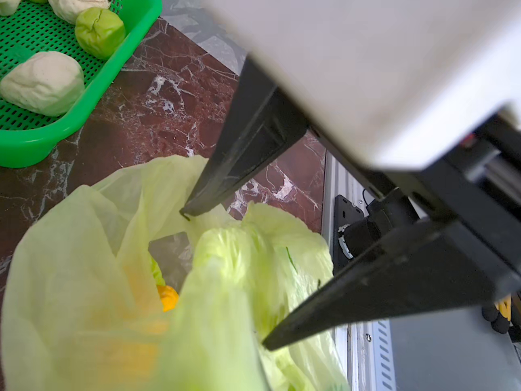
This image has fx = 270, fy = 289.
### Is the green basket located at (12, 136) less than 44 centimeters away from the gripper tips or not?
yes

